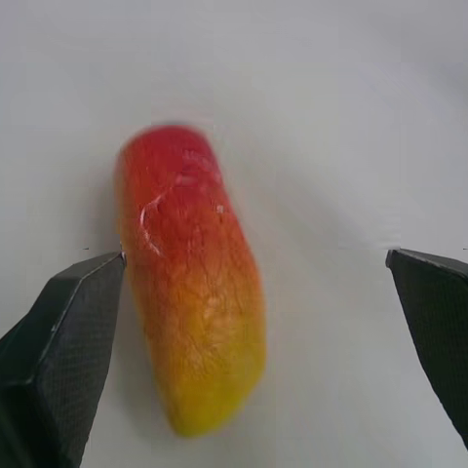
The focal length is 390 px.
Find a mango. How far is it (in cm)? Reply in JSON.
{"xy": [190, 292], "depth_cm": 13.0}
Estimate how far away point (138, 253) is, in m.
0.139
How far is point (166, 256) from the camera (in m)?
0.135
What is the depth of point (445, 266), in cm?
8.0
